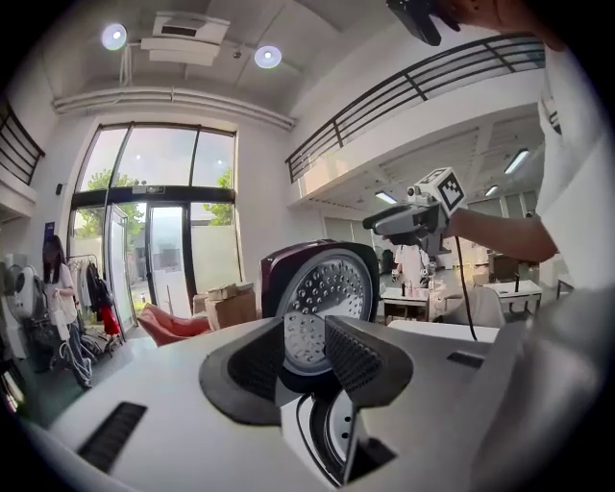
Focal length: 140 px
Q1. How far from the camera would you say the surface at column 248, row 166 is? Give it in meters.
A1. 2.802

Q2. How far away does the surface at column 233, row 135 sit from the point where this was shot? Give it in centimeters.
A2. 286.9

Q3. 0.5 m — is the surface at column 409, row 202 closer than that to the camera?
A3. yes

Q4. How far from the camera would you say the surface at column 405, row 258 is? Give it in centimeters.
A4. 183.3

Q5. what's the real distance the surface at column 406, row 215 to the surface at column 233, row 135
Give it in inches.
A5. 166.7

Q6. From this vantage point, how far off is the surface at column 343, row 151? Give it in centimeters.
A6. 201.4

